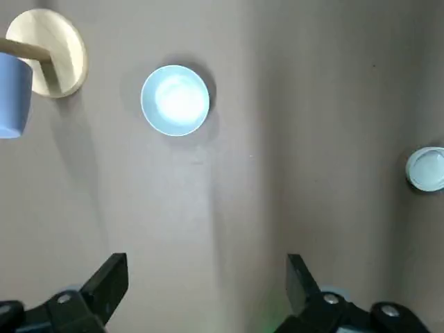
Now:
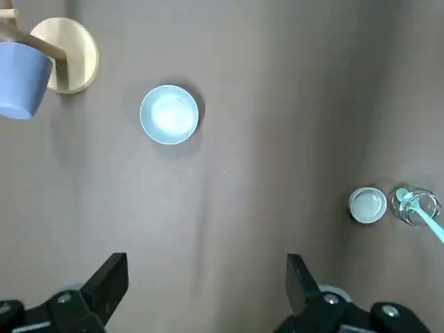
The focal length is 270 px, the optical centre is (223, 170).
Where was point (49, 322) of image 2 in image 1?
on the gripper
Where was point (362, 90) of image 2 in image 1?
[412, 23]
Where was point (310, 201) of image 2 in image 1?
[356, 174]
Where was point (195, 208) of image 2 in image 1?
[223, 200]
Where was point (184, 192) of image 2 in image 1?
[208, 185]
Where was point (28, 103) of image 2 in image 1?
[12, 119]
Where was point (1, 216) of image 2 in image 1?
[30, 235]
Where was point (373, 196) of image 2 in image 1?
[438, 157]
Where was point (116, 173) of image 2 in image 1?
[132, 176]
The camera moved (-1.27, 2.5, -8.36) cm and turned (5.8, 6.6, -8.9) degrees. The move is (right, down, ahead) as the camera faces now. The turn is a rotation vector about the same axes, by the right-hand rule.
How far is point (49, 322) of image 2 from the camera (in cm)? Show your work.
Same point in image 1: it moves with the camera, so can't triangulate
Depth: about 8.3 cm
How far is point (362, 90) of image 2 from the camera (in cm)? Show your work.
Same point in image 1: (412, 23)
Lens distortion: small
Without the rotation = (412, 23) rotated by (-5.8, -6.6, 8.9) degrees = (378, 90)
Shift in x = 378 - 362 = 16 px
Pixels from centre = 378 - 223 = 155 px
Depth = (focal length * move right - pixels from centre * move ahead) / shift = (270 * (-1.27) - 155 * (-8.36)) / 16 = (-342.9 - (-1295.8)) / 16 = 952.9 / 16 = 59.6 cm
